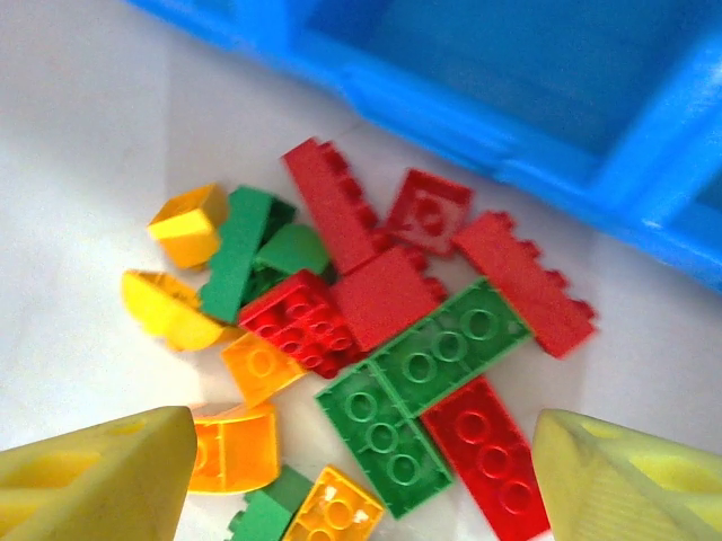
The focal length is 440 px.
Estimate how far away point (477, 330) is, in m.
0.190
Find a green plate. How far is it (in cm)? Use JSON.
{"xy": [451, 344], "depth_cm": 19.3}
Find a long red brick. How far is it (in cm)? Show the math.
Location: (525, 283)
Opposite edges: (473, 220), (581, 344)
Apparent span = sqrt((581 - 473)^2 + (344 - 220)^2) = 164 px
Physical span ≈ 6.4 cm
Depth = focal length * physical span / apparent span = 440 * 6.4 / 164 = 17.2 cm
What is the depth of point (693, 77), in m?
0.107
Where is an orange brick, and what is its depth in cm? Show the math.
Location: (261, 365)
Opposite edges: (241, 335), (278, 392)
Apparent span = sqrt((278 - 241)^2 + (392 - 335)^2) = 68 px
Physical span ≈ 3.3 cm
Depth = focal length * physical span / apparent span = 440 * 3.3 / 68 = 21.4 cm
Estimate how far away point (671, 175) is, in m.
0.128
